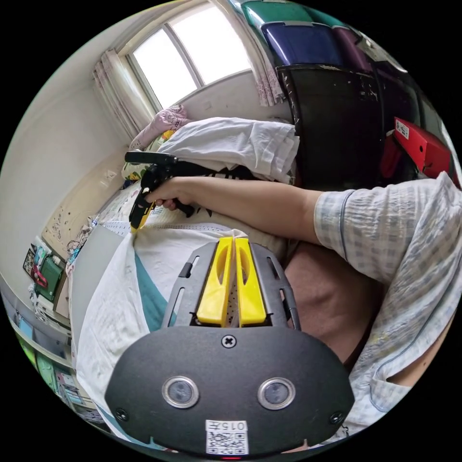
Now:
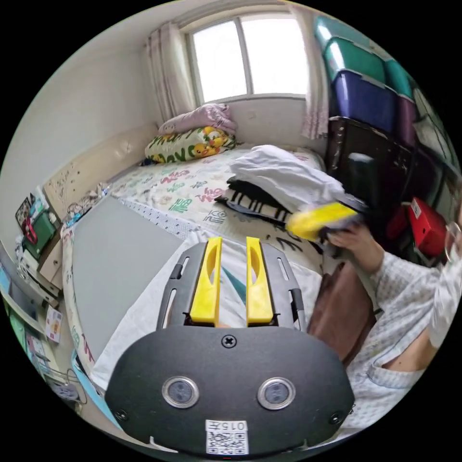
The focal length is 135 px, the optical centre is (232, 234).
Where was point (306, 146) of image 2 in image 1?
[270, 116]
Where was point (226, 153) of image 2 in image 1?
hidden
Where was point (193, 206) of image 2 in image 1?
hidden
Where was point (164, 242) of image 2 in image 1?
[116, 246]
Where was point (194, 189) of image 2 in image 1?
hidden
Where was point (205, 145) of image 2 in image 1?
hidden
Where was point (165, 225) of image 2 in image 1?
[121, 231]
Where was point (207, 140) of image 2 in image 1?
hidden
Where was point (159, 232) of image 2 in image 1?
[116, 239]
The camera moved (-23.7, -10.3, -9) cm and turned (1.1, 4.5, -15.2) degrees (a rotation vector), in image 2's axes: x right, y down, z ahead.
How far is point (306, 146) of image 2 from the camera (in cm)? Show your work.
Match in image 1: (270, 116)
Lens distortion: too large to triangulate
Depth ~ 134.8 cm
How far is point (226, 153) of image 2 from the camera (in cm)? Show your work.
Match in image 1: hidden, so can't triangulate
Depth ~ 136.4 cm
